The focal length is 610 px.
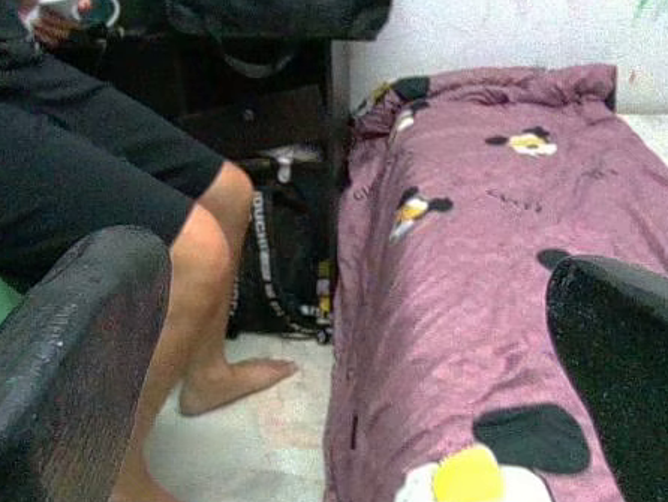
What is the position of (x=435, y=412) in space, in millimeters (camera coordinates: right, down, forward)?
(100, 161, 615)

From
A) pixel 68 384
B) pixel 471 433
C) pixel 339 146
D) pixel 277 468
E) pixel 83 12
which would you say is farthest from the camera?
pixel 339 146

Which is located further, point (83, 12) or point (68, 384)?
point (83, 12)

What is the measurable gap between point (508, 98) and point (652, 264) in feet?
2.15

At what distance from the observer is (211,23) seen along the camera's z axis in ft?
3.35

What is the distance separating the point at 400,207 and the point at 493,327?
366 mm

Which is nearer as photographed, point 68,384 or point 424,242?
point 68,384

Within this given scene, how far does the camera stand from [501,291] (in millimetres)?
765

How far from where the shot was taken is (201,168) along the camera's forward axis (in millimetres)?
893

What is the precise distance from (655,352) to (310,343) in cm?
125.3

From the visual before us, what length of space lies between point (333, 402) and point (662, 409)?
1107 mm

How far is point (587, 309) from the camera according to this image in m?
0.09

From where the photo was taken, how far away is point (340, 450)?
100.9 centimetres

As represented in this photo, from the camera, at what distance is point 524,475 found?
0.53 m

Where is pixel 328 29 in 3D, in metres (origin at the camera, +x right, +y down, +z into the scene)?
(-0.010, -0.378, 1.028)

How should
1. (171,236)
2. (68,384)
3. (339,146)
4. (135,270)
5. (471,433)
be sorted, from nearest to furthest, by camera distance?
(68,384) → (135,270) → (471,433) → (171,236) → (339,146)

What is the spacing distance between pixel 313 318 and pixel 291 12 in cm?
63.3

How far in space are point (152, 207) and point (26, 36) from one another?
0.30 metres

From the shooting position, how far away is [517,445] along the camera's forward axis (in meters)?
0.56

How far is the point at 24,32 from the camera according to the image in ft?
2.54

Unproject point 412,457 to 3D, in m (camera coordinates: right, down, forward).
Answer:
(0.075, 0.197, 0.588)

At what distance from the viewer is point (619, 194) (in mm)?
988

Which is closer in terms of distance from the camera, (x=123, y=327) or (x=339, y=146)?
(x=123, y=327)
